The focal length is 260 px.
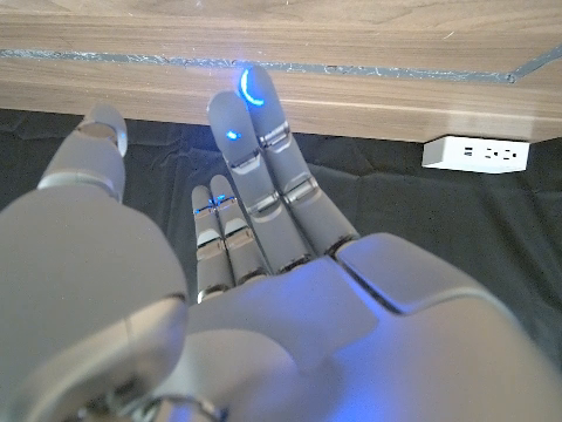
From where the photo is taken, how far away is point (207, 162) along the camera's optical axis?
0.558 m

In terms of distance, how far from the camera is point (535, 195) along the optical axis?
553mm

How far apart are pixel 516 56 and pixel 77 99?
617 millimetres

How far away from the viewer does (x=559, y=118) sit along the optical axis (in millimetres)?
407

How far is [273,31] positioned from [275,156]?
178 mm

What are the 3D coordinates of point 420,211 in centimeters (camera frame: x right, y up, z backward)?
(27.7, -0.2, -57.2)

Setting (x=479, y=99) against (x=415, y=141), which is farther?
(x=415, y=141)

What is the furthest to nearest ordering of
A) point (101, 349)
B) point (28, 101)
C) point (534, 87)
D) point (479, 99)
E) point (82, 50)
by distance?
point (28, 101) → point (479, 99) → point (534, 87) → point (82, 50) → point (101, 349)

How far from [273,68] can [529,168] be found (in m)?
0.532

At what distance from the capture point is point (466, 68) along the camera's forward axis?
293mm

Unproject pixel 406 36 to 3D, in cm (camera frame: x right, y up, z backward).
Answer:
(10.6, 13.8, -24.7)

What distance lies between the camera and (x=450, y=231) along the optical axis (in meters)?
0.566

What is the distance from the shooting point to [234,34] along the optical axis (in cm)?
24.9

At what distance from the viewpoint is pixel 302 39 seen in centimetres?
25.4

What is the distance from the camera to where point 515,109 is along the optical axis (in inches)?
15.26

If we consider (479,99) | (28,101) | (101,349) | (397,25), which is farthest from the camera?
(28,101)

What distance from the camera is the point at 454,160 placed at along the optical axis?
1.693 feet

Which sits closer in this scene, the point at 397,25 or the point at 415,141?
the point at 397,25

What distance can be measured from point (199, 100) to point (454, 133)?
43.7 cm

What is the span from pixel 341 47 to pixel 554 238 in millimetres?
541

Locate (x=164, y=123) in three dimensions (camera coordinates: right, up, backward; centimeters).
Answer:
(-26.2, 17.9, -55.9)

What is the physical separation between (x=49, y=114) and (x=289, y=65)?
1.999 ft

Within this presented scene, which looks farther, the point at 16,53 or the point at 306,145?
the point at 306,145
